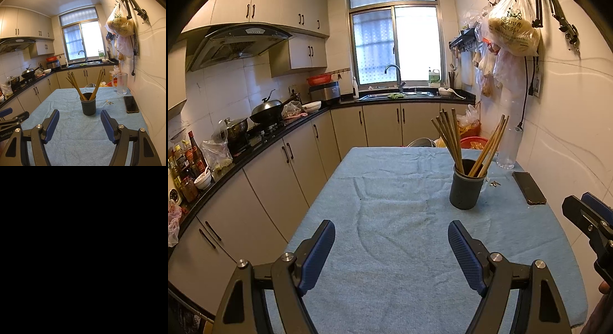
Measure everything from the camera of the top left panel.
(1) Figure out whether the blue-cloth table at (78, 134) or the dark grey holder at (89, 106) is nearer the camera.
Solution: The blue-cloth table
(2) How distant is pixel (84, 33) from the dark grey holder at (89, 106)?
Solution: Approximately 217.1 cm
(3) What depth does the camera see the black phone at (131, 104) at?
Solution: Approximately 39.3 cm
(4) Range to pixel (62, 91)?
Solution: Approximately 71.2 cm
